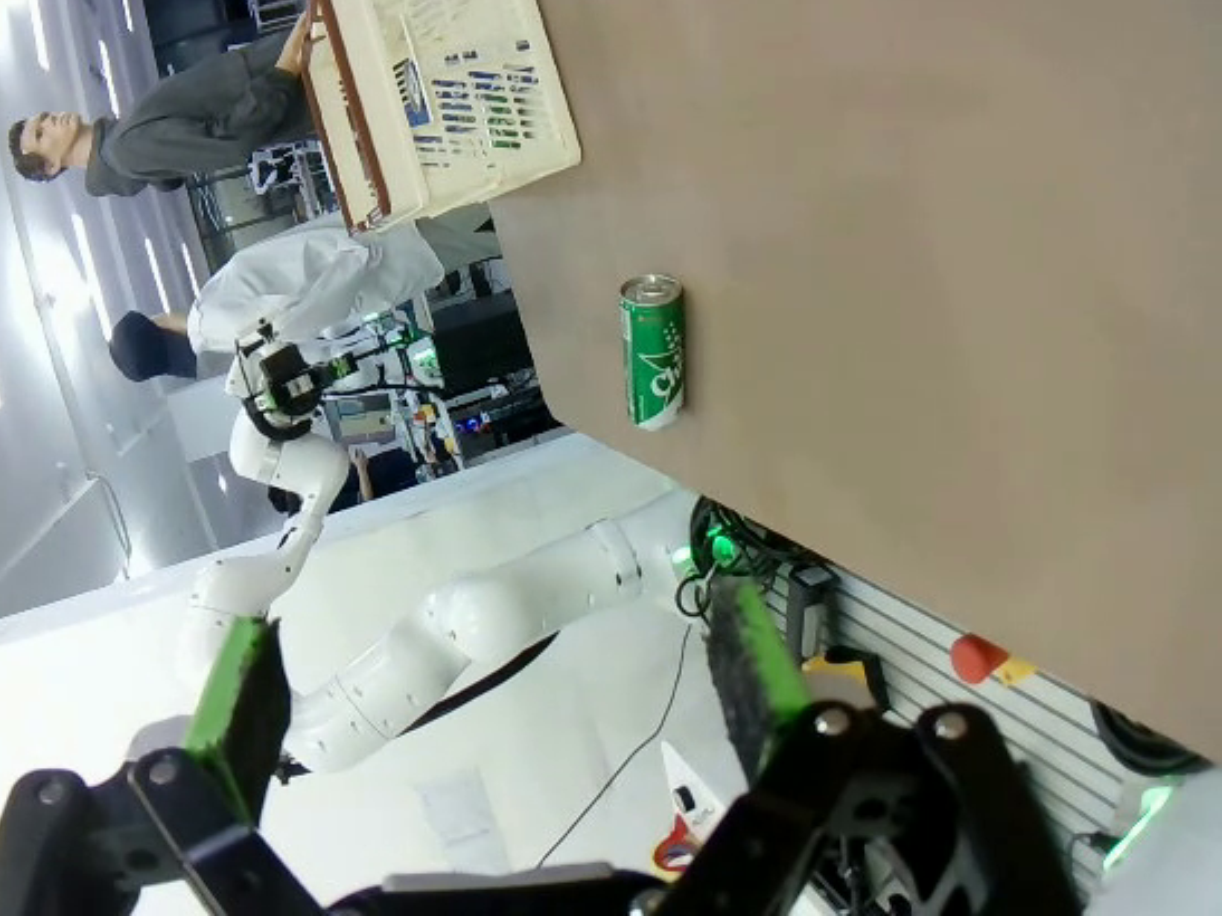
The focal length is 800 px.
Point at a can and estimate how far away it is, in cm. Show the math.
Location: (653, 311)
Edges: (651, 275), (651, 430)
Apparent span = 430 − 275 = 155 px
Physical span ≈ 13.7 cm
Depth = focal length × physical span / apparent span = 800 × 13.7 / 155 = 70.7 cm
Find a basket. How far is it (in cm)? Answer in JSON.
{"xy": [430, 72], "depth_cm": 70.7}
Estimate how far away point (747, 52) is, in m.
0.460
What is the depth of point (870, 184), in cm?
40.1
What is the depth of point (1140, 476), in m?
0.274
